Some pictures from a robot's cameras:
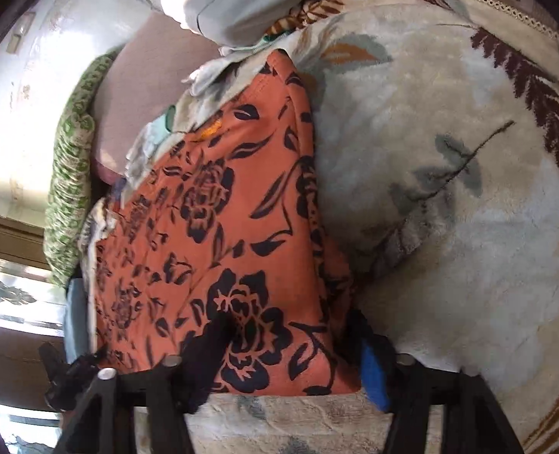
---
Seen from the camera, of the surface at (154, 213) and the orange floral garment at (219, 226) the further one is the surface at (154, 213).
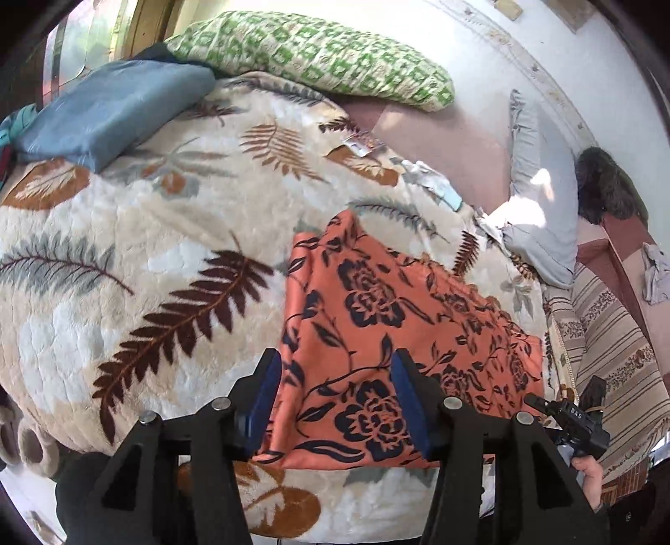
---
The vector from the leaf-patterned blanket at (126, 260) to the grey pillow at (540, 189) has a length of 830 mm.
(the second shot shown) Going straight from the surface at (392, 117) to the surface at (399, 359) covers 617 mm.
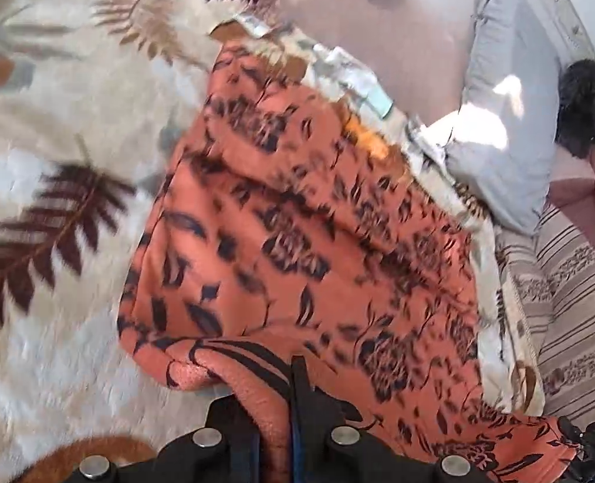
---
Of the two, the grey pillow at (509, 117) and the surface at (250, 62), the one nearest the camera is the surface at (250, 62).
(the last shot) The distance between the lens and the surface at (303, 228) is 315 mm.
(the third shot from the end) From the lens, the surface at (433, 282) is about 91 mm away.
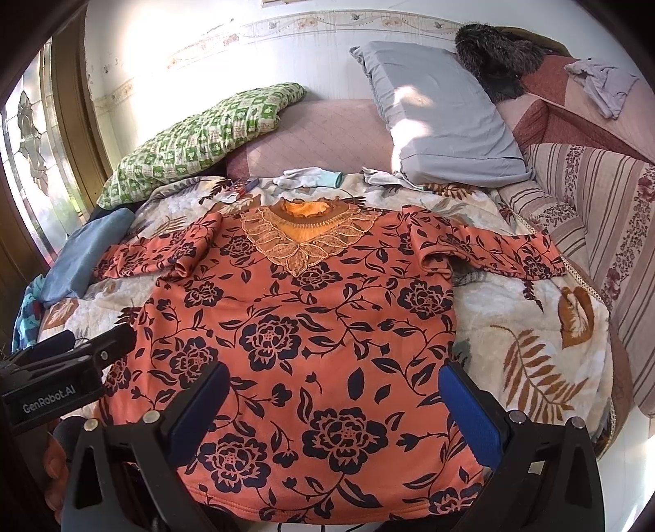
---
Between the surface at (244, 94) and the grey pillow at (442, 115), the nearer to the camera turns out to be the grey pillow at (442, 115).
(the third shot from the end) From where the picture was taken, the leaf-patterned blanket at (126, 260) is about 172 mm away.
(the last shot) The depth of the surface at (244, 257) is 416 mm.
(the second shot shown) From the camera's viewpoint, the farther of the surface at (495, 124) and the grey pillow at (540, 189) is the surface at (495, 124).
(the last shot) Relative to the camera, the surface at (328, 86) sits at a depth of 705 mm.
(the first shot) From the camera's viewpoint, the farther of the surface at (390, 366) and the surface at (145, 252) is the surface at (145, 252).
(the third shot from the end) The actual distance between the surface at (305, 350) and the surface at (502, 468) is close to 155 mm.
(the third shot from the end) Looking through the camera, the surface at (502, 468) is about 52 mm away.
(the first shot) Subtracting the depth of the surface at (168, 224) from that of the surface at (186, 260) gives -41 mm.
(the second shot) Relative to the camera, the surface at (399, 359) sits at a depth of 106 mm.
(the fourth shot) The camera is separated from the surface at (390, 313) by 313 mm.
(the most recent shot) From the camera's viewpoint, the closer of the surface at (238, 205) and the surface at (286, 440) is the surface at (286, 440).
